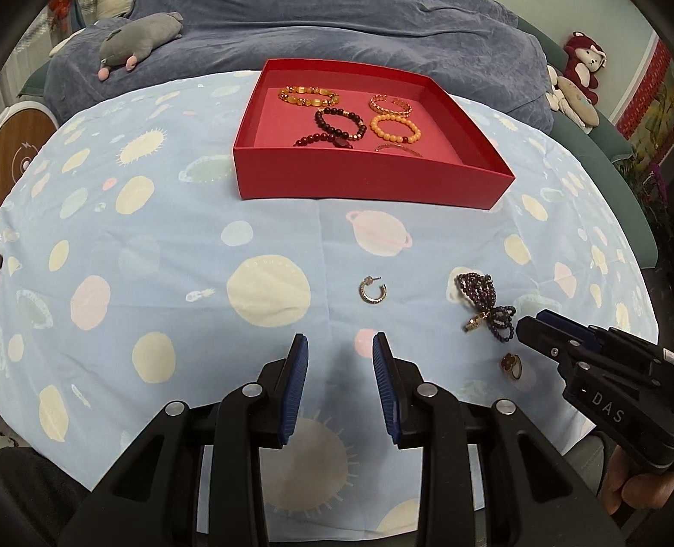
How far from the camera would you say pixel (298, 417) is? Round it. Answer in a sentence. It's about 13 cm away.
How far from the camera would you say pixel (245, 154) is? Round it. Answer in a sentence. It's about 16 cm away.
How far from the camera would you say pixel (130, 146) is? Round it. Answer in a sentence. It's about 22 cm away.
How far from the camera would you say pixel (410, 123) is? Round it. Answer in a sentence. It's about 29 cm away.
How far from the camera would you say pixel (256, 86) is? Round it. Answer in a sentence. It's about 21 cm away.
